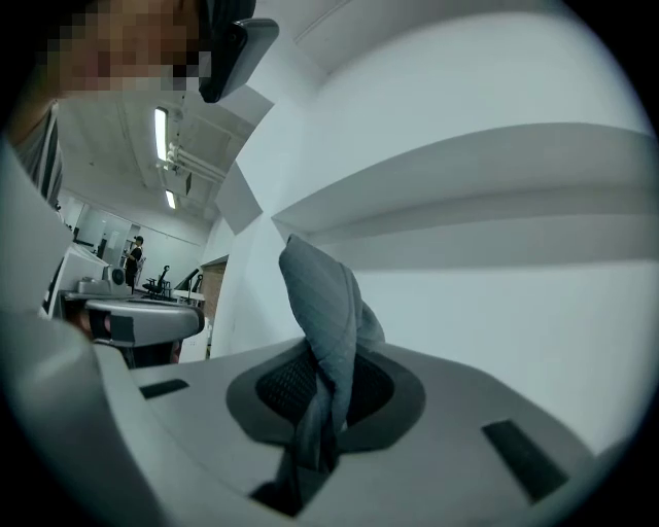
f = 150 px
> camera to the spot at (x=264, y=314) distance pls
17.5 in
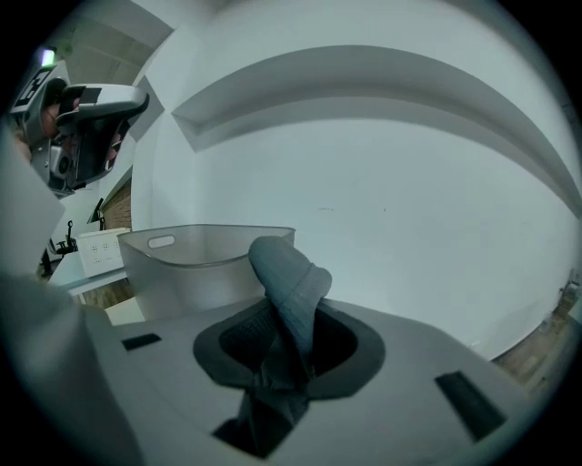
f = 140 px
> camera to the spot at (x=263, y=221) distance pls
18.2 in
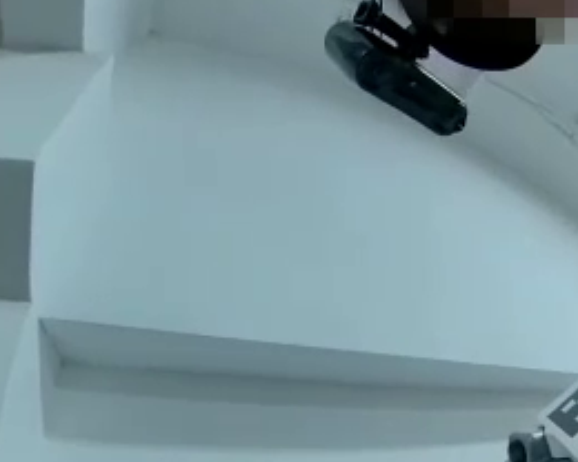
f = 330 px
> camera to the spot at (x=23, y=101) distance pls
18.3 in
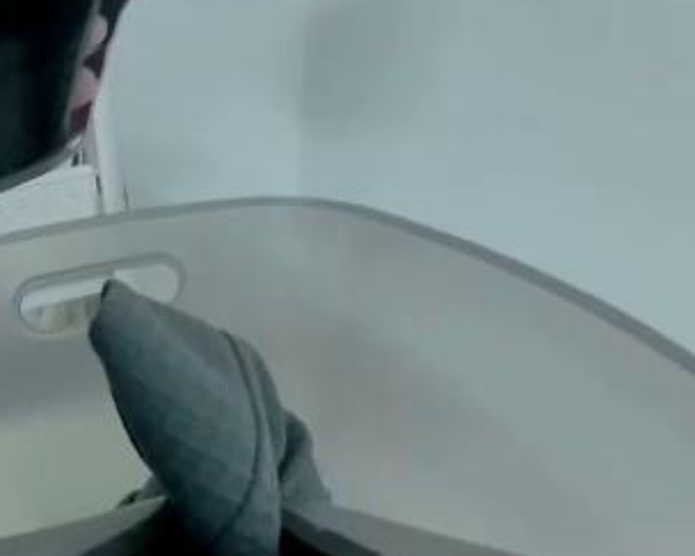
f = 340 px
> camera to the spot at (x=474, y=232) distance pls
10.7 in
